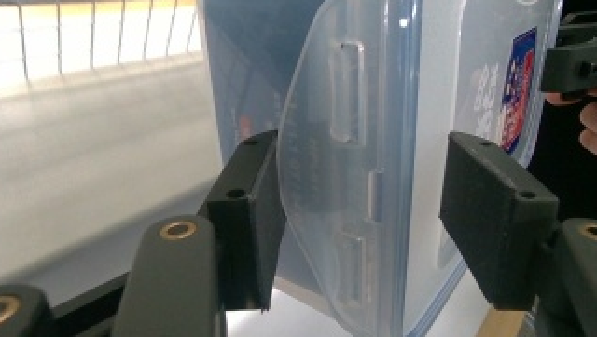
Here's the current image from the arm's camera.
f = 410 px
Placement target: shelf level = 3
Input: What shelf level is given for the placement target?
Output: Level 3
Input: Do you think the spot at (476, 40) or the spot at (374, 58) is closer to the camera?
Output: the spot at (374, 58)
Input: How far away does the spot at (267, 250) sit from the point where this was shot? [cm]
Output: 9.3 cm
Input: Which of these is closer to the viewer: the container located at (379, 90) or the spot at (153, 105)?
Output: the container located at (379, 90)
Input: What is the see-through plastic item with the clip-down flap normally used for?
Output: It is normally used for storing things, such as food.
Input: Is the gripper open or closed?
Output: The gripper is open, with a gap between its jaws.
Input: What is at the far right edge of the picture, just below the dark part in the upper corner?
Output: A person's fingers
